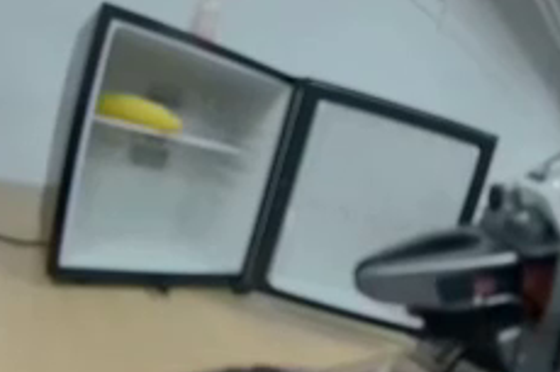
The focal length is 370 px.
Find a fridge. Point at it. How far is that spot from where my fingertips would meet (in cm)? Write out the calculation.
Where the fingertips would meet: at (269, 355), depth ≈ 11.0 cm
Fridge: at (281, 181), depth ≈ 71.6 cm
Forward = object depth − fingertip depth = 71.6 − 11.0 = 60.6 cm
Right of the fingertips ≈ 6.4 cm
Down from the fingertips ≈ -6.6 cm
Total distance = √(forward² + right² + down²) = √(60.6² + 6.4² + (-6.6)²) = 61.3 cm
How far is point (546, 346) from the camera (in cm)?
19.2
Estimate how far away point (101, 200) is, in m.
0.789
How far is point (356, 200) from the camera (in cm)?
70.4
